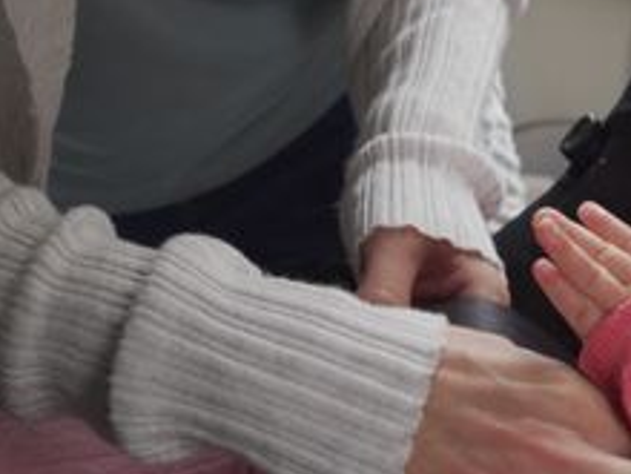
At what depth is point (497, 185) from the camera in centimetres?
103

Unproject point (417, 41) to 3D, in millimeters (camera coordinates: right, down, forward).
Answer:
(65, -125, 1016)

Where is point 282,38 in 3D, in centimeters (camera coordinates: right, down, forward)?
(-2, -14, 110)

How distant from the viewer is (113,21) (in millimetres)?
1008

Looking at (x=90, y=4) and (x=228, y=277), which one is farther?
(x=90, y=4)

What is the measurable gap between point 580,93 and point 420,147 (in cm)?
105

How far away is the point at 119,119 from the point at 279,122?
0.42ft

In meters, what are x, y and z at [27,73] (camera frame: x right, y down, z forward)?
(-0.16, -0.09, 0.89)

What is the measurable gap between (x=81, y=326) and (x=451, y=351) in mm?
179

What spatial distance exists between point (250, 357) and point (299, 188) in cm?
43

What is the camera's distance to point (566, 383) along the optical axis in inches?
31.6

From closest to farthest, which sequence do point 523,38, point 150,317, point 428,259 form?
point 150,317 < point 428,259 < point 523,38

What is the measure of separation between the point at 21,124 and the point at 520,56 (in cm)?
116

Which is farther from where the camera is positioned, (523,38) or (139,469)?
(523,38)

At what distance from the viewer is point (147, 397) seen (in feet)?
2.49

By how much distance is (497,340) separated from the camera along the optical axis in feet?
2.65

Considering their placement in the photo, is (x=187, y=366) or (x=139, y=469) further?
(x=139, y=469)

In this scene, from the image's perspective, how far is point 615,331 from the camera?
84cm

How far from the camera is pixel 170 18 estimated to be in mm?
1028

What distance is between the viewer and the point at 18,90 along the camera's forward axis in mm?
906

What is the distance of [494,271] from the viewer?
939 mm

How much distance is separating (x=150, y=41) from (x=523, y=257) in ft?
0.95

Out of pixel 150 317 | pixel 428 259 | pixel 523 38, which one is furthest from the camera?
pixel 523 38
